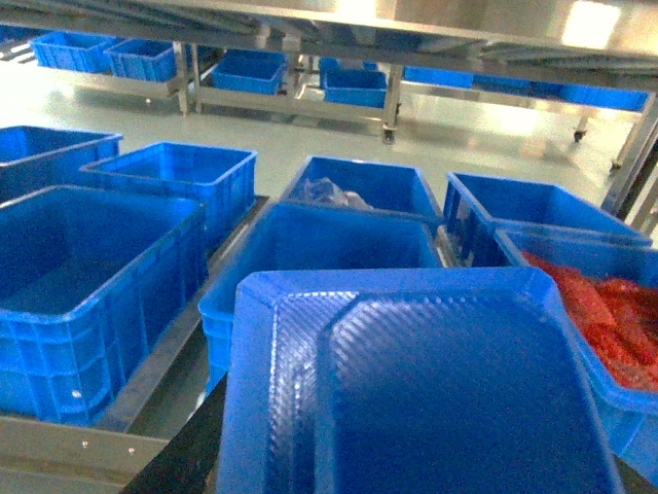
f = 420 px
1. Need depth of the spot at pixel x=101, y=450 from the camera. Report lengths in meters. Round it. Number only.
0.49
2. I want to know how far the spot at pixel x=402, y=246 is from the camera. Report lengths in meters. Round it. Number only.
0.85
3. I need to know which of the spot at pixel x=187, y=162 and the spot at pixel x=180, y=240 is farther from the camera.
spot at pixel x=187, y=162
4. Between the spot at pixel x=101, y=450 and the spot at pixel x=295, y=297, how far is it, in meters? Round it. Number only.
0.53
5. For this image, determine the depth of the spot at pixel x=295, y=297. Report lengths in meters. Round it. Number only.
0.09
